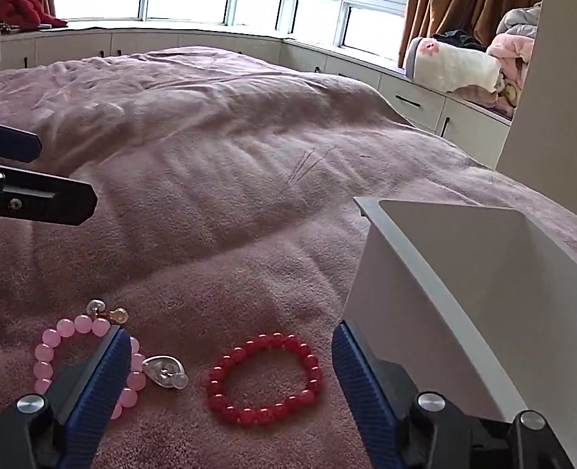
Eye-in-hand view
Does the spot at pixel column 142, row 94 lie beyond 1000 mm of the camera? no
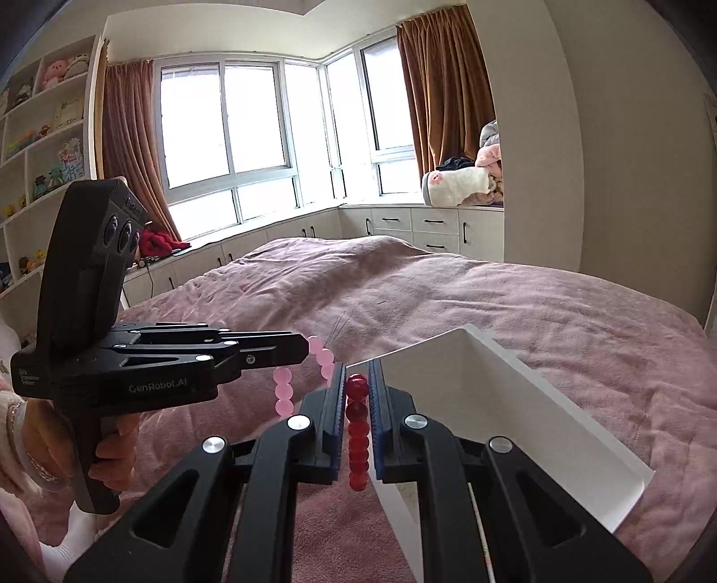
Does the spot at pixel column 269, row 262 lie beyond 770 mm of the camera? yes
